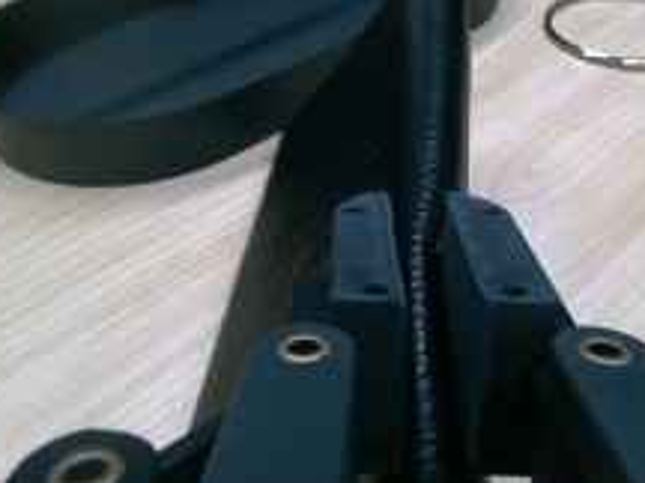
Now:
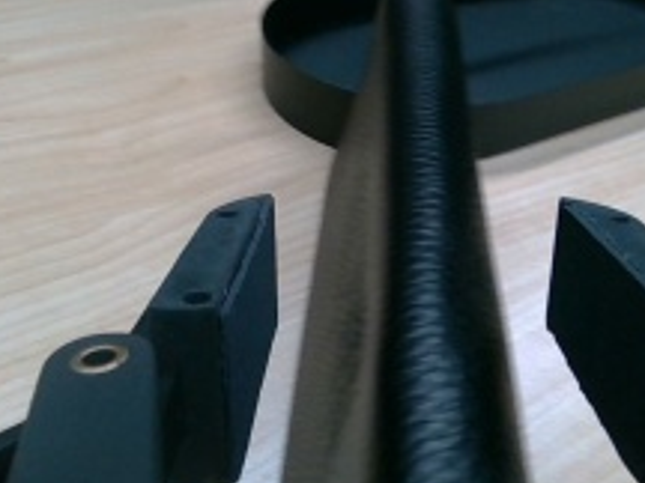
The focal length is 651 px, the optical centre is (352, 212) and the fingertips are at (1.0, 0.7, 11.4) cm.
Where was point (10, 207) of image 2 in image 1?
out of view
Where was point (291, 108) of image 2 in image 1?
[6, 149]
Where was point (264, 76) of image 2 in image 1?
out of view
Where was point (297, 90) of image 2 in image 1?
[6, 131]
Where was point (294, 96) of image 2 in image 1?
[5, 137]
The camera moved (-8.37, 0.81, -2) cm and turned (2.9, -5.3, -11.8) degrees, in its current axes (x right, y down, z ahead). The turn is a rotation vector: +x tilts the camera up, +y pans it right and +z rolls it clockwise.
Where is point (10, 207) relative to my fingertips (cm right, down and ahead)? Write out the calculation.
In image 1: out of view, so can't triangulate
Depth ~ 24.5 cm
Right of the camera = (x - centre x) * depth / focal length = (10 - 352) * 24.5 / 651 = -12.9 cm
Down from the camera = (y - centre y) * depth / focal length = (207 - 212) * 24.5 / 651 = -0.2 cm
Offset = (right, down, depth) - fingertips = (-12.9, -0.2, 24.5) - (1.0, 0.7, 11.4) = (-13.9, -0.9, 13.1) cm
Would the fingertips close on that exact spot? no
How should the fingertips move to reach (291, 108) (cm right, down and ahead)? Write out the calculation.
In image 1: (6, 149)
Lens distortion: small
With the camera's turn undone = (6, 149) rotated by (-2.9, 5.3, 11.8) degrees = (97, 124)
Disparity in x = 97 - 291 = -194 px
Pixels from centre = 97 - 352 = -255 px
Depth = (focal length * move right - pixels from centre * move ahead) / disparity = (651 * (-8.37) - (-255) * (-2)) / (-194) = (-5448.87 - 510) / (-194) = -5958.87 / (-194) = 30.7 cm
Right of the camera = (x - centre x) * depth / focal length = (291 - 352) * 30.7 / 651 = -2.9 cm
Down from the camera = (y - centre y) * depth / focal length = (108 - 212) * 30.7 / 651 = -4.9 cm
Offset = (right, down, depth) - fingertips = (-2.9, -4.9, 30.7) - (1.0, 0.7, 11.4) = (-3.9, -5.6, 19.3) cm
Would the fingertips close on that exact spot? no
